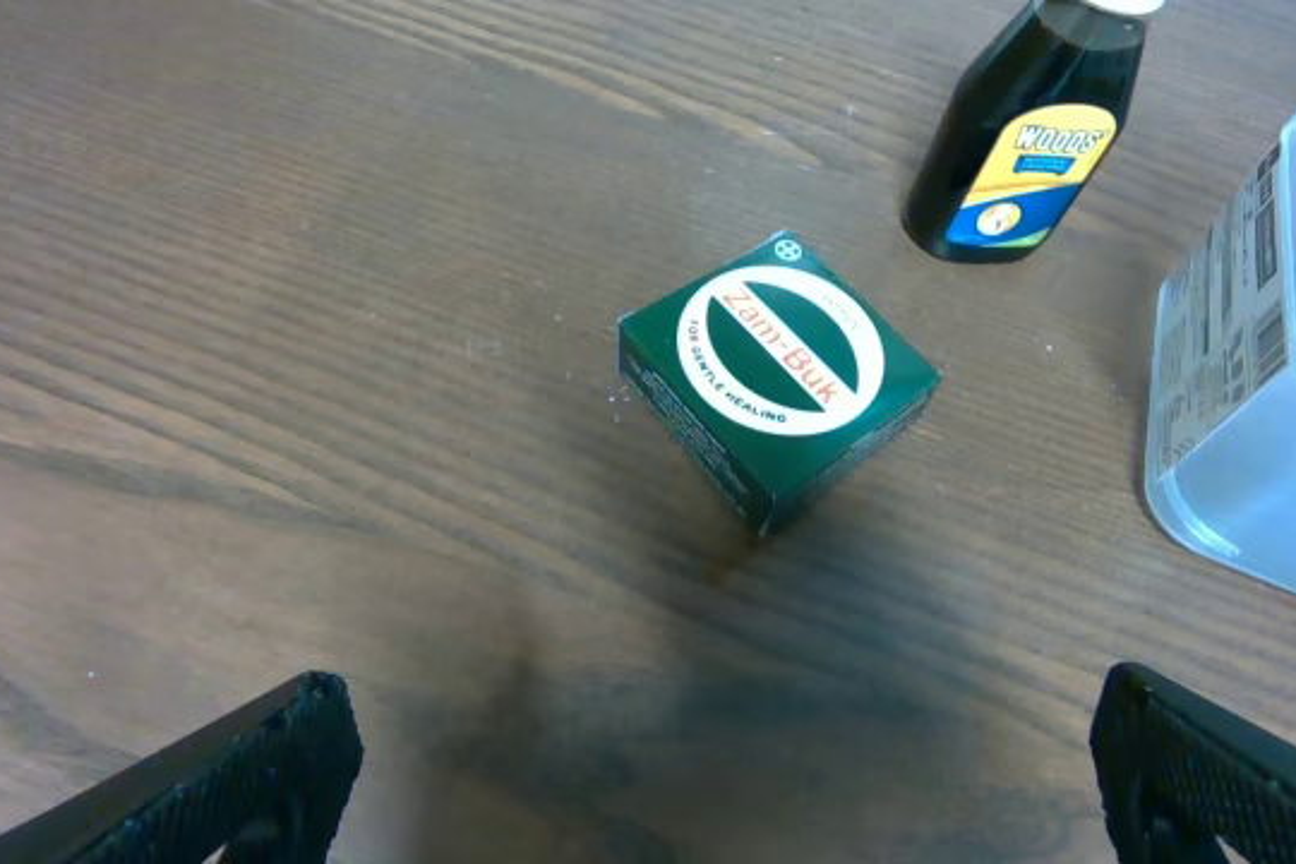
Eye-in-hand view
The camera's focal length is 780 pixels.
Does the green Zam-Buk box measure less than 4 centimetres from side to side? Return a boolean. False
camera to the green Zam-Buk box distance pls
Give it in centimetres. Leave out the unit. 20.4
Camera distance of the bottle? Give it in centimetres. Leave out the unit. 22.2
